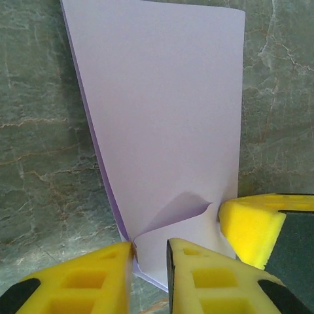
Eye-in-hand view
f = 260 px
### What horizontal-and-vertical displacement aligns the gripper with the paper at pixel 163,111 in inches?
right 0.2 / up 1.5

### Robot, how far forward along the gripper's axis is the paper at pixel 163,111 from your fingertips in inches? Leave out the unit.
1.9

